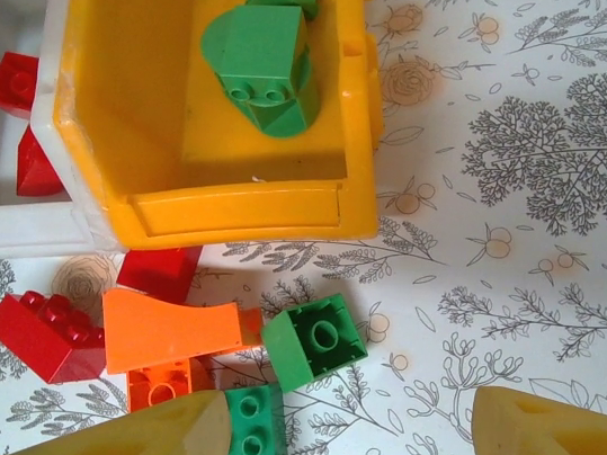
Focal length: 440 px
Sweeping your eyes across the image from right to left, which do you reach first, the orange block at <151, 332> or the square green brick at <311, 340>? The square green brick.
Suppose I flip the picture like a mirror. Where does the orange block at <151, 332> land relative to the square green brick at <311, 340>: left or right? Right.
